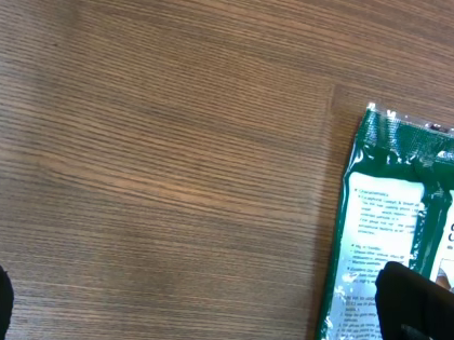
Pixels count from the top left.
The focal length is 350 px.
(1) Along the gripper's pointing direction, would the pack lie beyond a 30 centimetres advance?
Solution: nope
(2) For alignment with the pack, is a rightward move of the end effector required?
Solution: yep
